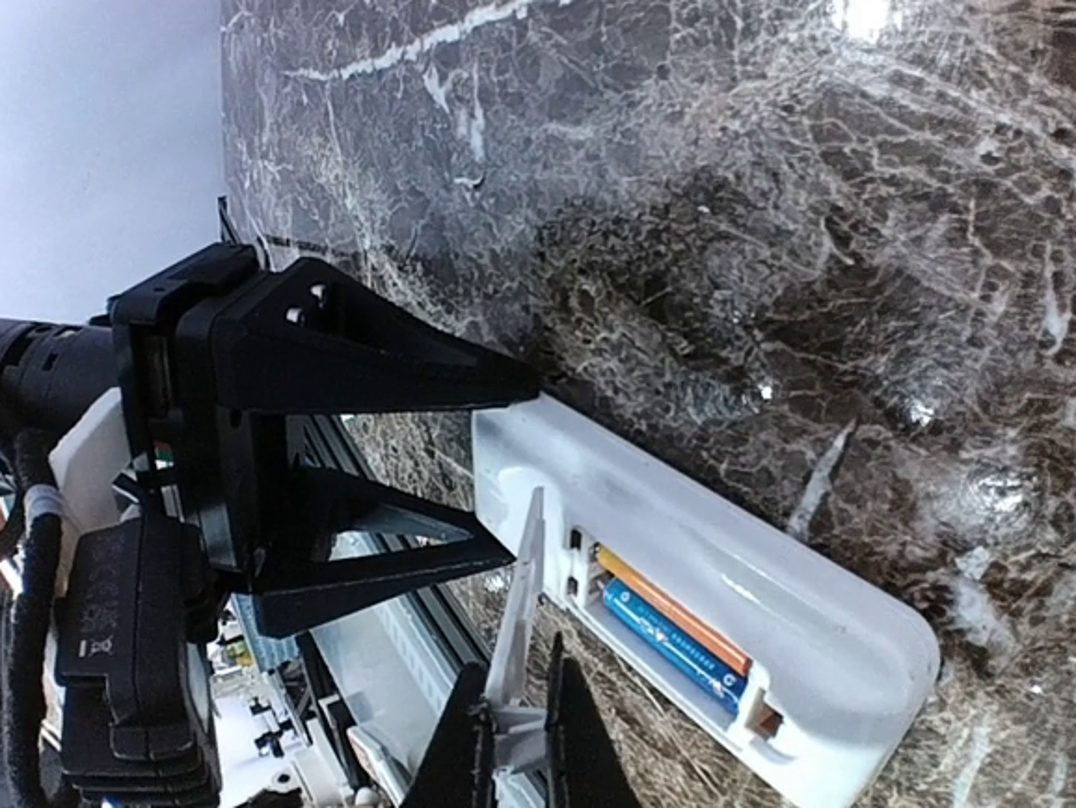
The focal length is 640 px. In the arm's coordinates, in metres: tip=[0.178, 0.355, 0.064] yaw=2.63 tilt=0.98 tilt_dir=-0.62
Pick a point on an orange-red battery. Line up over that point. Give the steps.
Orange-red battery: pixel (669, 604)
Going straight down, the gripper lands at: (671, 603)
Offset right in the image: about -0.003 m
Offset up in the image: about -0.004 m
Image right, in the arm's axes = (cos(yaw), sin(yaw)) = (cos(2.63), sin(2.63)) = (-0.872, 0.490)
Image up, in the arm's axes = (-sin(yaw), cos(yaw)) = (-0.490, -0.872)
Move = offset right * image right + offset up * image up = -0.003 * (-0.872, 0.490) + (-0.004) * (-0.490, -0.872) = (0.005, 0.002) m
New position = tip + move = (0.178, 0.355) + (0.005, 0.002) = (0.183, 0.357) m
Length of the move = sqrt(0.005^2 + 0.002^2) = 0.005 m
Lined up already (within 0.02 m)? 0.005 < 0.02, so yes
